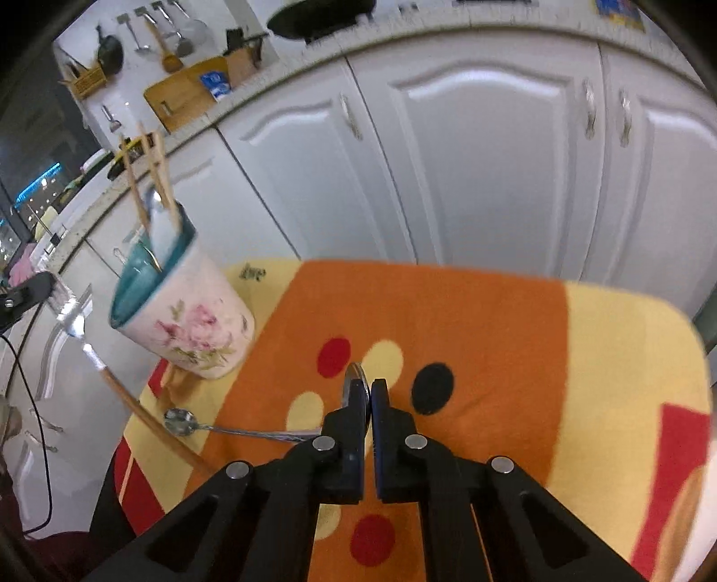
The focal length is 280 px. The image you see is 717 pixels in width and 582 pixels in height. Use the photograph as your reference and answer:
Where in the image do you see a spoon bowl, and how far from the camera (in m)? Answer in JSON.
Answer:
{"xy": [179, 421], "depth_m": 0.217}

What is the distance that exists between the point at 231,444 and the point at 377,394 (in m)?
0.161

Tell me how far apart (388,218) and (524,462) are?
63.3 centimetres

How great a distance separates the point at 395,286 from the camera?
9.28 inches

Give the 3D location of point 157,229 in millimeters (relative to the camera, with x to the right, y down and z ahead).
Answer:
(-156, -68, 162)

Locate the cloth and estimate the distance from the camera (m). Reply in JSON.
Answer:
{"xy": [493, 336], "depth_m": 0.177}

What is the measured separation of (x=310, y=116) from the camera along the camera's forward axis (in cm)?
47.4

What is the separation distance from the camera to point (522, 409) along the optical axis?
5.56 inches

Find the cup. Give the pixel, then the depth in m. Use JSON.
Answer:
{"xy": [193, 323], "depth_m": 0.193}

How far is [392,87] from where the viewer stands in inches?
14.29

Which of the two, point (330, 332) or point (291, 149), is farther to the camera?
point (291, 149)

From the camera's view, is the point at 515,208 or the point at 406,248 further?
the point at 406,248

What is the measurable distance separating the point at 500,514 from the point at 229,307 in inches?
9.54

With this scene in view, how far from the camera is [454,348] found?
183 mm

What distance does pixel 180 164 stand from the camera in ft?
1.706

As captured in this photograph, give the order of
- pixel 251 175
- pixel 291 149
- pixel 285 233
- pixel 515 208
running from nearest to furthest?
pixel 515 208, pixel 291 149, pixel 251 175, pixel 285 233

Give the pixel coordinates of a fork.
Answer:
(74, 320)

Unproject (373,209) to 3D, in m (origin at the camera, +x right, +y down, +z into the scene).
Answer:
(0.031, -0.271, 0.654)

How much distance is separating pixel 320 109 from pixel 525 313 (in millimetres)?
551

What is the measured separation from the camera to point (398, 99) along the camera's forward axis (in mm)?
382

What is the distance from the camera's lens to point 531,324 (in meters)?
0.170
